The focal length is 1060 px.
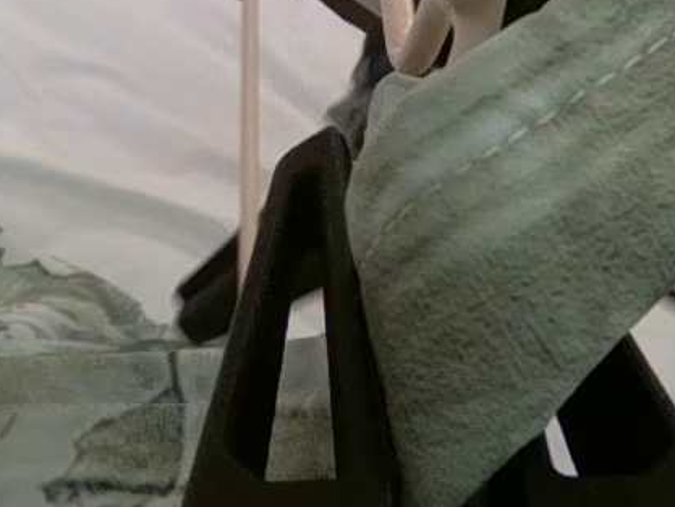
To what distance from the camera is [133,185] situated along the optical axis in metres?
0.51

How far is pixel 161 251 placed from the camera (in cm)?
49.4

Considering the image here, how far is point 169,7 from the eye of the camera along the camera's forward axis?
598mm

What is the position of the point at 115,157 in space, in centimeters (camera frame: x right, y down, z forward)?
(-11.0, -4.8, 51.3)

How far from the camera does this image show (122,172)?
509mm

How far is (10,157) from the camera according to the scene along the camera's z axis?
487mm

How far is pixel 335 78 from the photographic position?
0.62m

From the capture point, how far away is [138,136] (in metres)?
0.53

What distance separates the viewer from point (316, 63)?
61.7 cm

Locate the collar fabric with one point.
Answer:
(577, 166)
